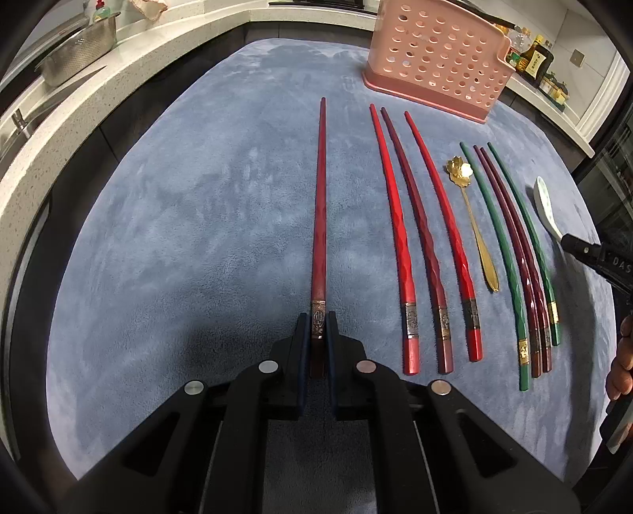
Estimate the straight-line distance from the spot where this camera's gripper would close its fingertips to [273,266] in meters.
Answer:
0.04

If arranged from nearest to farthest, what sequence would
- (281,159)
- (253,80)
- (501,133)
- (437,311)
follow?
(437,311)
(281,159)
(253,80)
(501,133)

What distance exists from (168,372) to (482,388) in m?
0.19

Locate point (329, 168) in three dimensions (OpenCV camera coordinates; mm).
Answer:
(9, -64, 168)

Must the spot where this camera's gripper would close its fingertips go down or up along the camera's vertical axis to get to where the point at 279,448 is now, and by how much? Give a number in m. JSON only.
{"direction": "down", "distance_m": 0.061}

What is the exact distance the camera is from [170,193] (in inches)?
5.87

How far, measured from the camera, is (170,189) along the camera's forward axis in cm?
15.1

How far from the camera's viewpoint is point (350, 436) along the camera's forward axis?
0.322ft

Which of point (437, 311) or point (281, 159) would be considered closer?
point (437, 311)

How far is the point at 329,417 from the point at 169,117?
0.29 m

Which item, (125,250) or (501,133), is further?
(501,133)

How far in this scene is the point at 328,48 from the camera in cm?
30.3

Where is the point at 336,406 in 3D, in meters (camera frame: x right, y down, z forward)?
(0.006, 0.044, 0.062)

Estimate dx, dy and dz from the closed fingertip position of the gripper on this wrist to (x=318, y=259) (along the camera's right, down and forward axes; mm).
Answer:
(1, -33, 5)

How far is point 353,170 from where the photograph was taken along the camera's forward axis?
0.555 feet

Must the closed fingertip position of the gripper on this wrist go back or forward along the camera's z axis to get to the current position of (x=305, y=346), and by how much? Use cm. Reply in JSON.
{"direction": "back", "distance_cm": 4.1}

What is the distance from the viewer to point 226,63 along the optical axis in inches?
9.83

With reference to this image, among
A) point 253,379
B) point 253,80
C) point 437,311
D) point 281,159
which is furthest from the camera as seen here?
point 253,80

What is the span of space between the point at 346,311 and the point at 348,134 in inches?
5.82

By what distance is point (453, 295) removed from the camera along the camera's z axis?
135mm

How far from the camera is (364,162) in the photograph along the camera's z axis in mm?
174

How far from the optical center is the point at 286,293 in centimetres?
12.7

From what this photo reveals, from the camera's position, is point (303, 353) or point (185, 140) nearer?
point (303, 353)

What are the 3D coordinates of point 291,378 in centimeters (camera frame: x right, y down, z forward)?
(-0.8, 3.9, 7.0)

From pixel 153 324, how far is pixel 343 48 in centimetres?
46.7

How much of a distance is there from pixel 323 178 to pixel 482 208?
5.44 inches

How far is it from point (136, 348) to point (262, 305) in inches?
3.24
